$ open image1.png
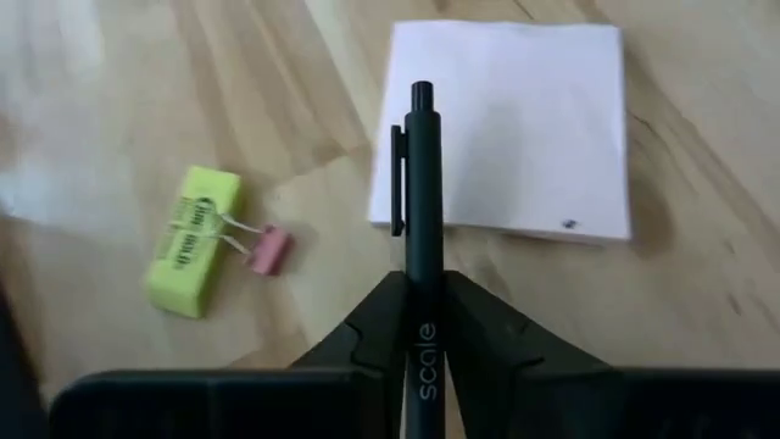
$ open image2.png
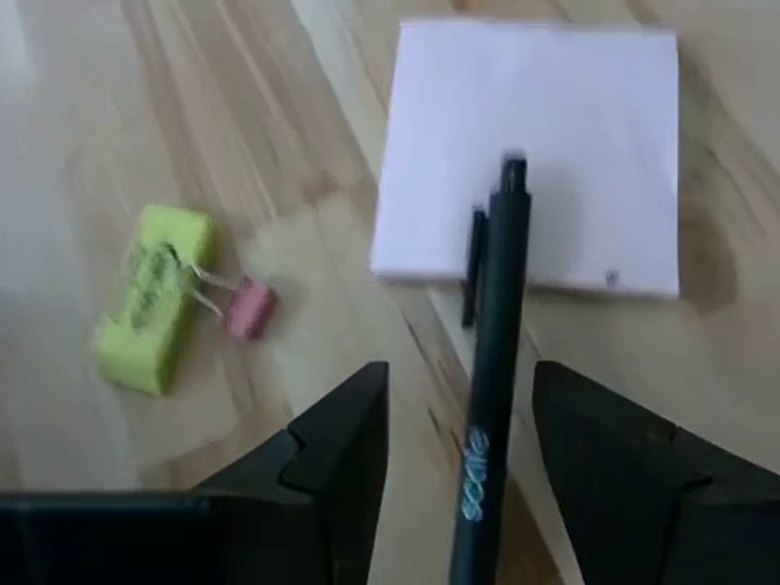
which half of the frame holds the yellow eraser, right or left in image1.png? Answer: left
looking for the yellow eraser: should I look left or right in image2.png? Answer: left
